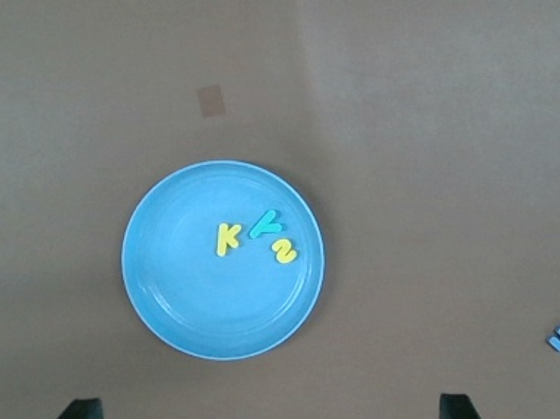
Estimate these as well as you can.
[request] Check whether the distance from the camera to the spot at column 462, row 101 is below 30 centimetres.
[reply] no
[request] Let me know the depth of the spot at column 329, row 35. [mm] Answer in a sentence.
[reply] Seen from the camera, the spot at column 329, row 35 lies at a depth of 562 millimetres.
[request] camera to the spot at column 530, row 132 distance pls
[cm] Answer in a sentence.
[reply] The camera sees the spot at column 530, row 132 at a depth of 56.5 centimetres.
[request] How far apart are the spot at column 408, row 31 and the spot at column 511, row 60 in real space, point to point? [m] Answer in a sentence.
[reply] In the real scene, the spot at column 408, row 31 and the spot at column 511, row 60 are separated by 0.109 metres, point to point.
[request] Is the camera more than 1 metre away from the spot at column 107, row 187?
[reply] no
